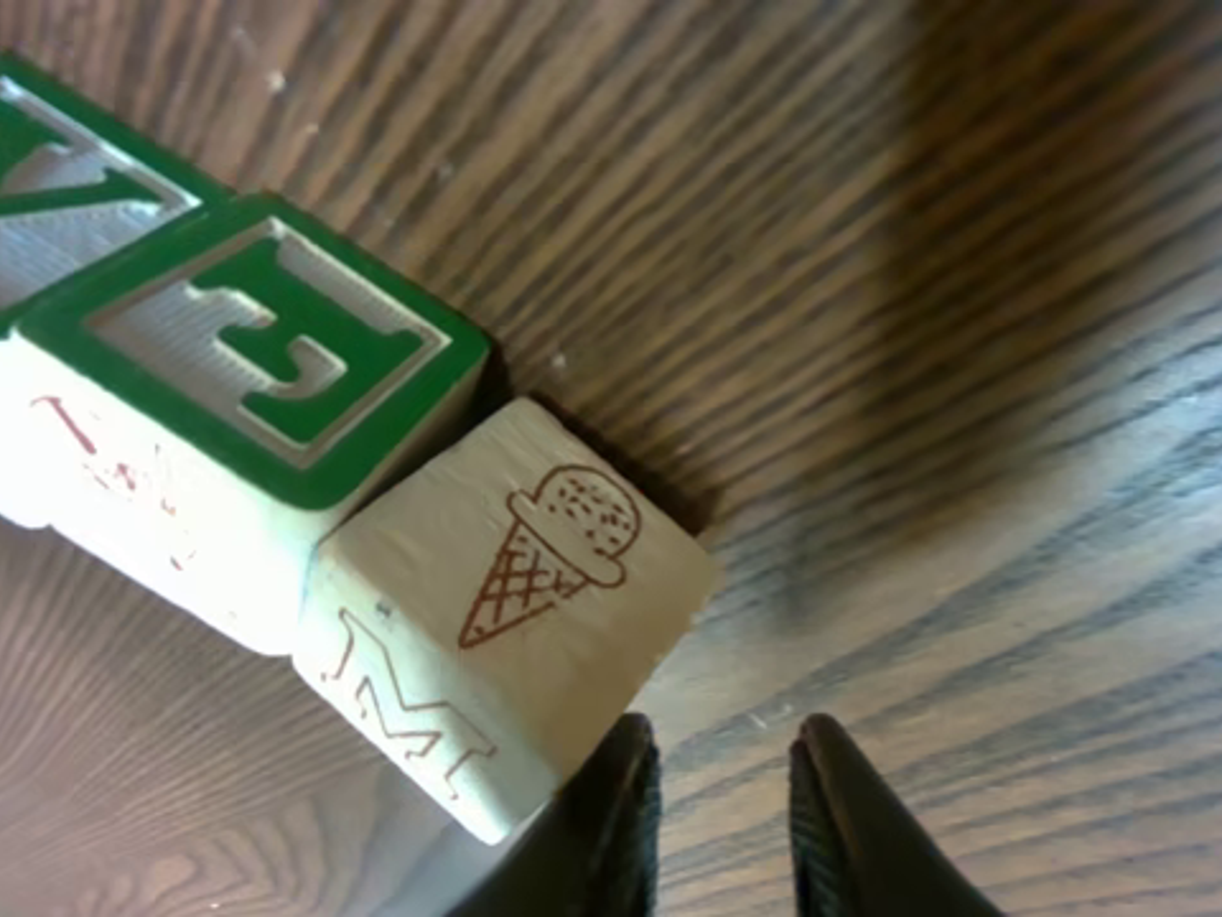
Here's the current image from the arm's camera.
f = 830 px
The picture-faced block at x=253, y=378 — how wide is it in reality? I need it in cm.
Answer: 3.2cm
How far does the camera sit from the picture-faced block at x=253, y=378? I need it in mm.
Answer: 75mm
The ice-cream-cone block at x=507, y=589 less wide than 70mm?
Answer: Yes
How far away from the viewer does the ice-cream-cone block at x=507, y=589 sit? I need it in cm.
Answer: 7.7cm
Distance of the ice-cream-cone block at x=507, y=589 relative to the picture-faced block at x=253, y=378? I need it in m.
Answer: 0.030m
